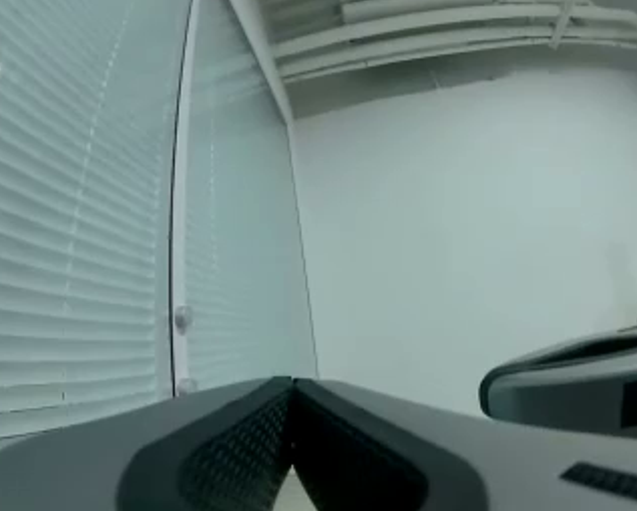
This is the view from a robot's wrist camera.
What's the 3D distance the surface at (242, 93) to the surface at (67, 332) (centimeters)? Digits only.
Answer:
96.3
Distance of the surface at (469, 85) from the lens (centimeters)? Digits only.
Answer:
189.9
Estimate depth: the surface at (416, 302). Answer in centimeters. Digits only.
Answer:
154.1
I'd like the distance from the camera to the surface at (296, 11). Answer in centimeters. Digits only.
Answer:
169.8
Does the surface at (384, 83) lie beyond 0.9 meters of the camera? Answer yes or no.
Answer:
yes
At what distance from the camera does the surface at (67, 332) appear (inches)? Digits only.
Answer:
9.7
